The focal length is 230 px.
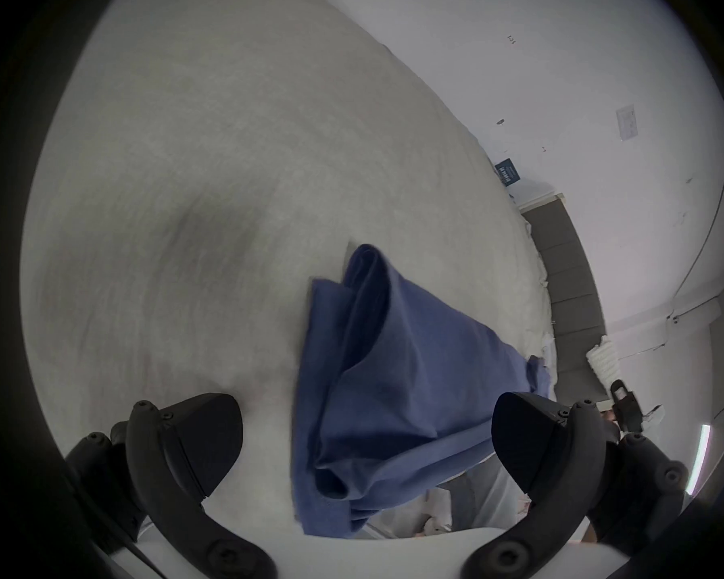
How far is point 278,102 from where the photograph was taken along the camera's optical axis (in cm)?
13.6

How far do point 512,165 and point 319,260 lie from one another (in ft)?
4.512

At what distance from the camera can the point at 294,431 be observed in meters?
0.102

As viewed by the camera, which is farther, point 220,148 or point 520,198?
point 520,198

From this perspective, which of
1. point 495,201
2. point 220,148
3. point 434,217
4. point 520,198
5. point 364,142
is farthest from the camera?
point 520,198

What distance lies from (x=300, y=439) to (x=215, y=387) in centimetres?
5.1

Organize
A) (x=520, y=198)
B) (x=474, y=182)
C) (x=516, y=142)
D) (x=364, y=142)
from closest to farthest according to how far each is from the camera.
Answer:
(x=364, y=142) → (x=474, y=182) → (x=516, y=142) → (x=520, y=198)

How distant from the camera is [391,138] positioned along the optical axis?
237 millimetres

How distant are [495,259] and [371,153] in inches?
13.70

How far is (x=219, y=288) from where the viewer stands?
0.311 ft

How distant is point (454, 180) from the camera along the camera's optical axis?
35.6cm

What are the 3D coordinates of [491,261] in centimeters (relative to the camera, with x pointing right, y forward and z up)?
(24.7, 38.9, 5.3)

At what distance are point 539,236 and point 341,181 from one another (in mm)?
1312

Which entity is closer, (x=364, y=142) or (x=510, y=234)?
(x=364, y=142)

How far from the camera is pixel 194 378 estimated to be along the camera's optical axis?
3.06 inches

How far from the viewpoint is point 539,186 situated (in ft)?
3.352

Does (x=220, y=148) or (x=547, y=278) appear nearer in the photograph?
(x=220, y=148)

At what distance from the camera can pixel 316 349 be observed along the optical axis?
0.399 ft

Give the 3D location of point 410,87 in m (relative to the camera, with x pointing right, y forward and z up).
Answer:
(0.113, 0.401, 0.489)

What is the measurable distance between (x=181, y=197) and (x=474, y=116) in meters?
1.219

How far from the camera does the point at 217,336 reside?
9.0 cm

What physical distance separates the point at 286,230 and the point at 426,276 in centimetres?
14.1

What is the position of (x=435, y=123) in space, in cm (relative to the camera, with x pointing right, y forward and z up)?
(16.7, 41.5, 38.1)
